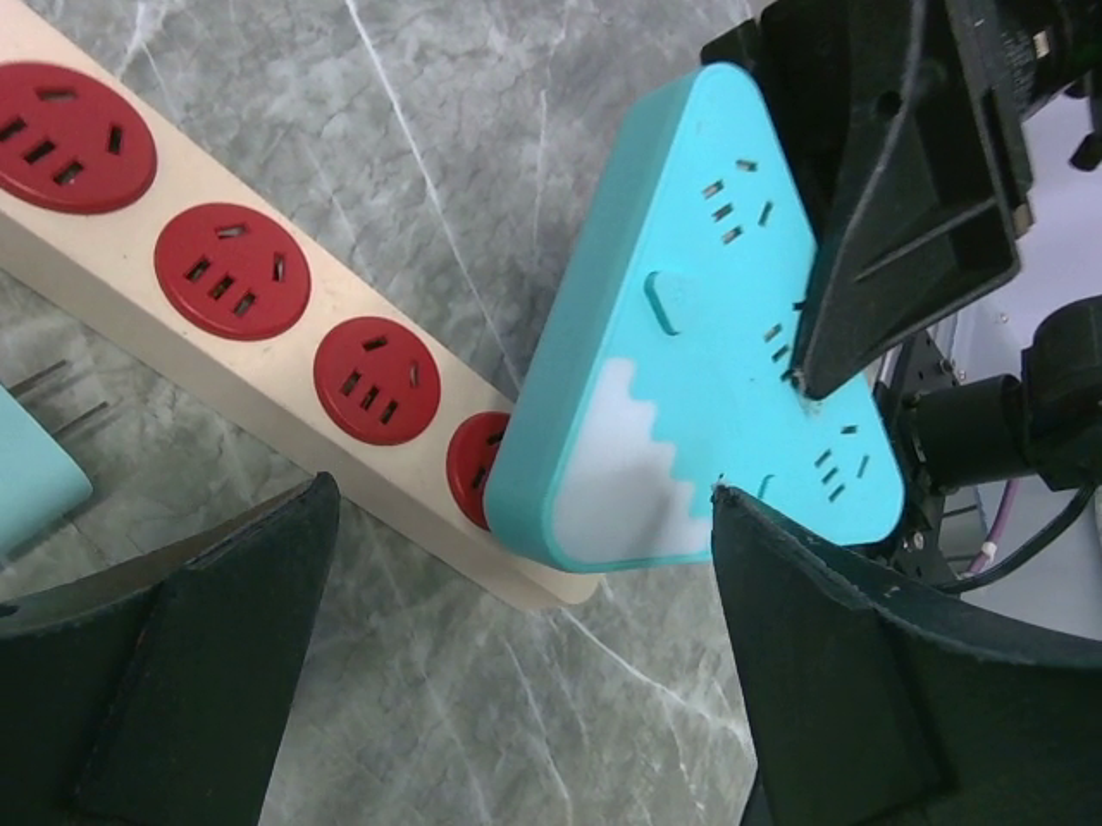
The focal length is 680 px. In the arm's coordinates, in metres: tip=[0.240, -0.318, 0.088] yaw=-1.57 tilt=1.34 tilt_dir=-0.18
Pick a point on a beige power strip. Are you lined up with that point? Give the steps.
Beige power strip: at (90, 262)
Going straight down, the gripper lands at: (506, 503)
Gap right in the picture ≈ -0.090 m
Gap up in the picture ≈ 0.047 m
Picture right, in the arm's axes = (cos(yaw), sin(yaw)) = (cos(-1.57), sin(-1.57)) = (0.001, -1.000)
Picture up, in the arm's axes = (-sin(yaw), cos(yaw)) = (1.000, 0.001)
Move = gap right · picture right + gap up · picture up = -0.090 · (0.001, -1.000) + 0.047 · (1.000, 0.001) = (0.047, 0.090) m
New position = tip + move = (0.240, -0.318) + (0.047, 0.090) = (0.287, -0.228) m
Length of the move = √(0.047² + 0.090²) = 0.102 m
Lined up (within 0.02 m)? 0.102 ≥ 0.02, so no
